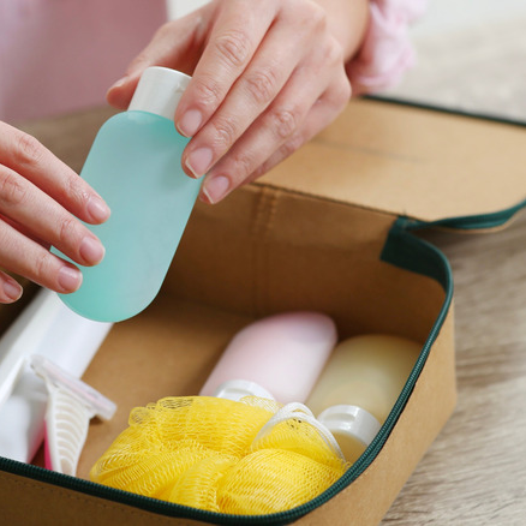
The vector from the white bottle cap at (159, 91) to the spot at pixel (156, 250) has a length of 71 mm.
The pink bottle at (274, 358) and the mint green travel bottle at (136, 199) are 144 mm apart.
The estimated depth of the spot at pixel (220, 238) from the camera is 714 mm.
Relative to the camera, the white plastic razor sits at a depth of 600 mm.
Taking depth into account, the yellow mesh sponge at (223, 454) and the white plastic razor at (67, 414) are 97 mm apart.
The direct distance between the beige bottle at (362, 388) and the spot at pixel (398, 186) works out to 163 mm.
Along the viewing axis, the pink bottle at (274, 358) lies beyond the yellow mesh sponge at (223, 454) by 96 mm.
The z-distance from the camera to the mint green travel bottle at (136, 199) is 536 mm.
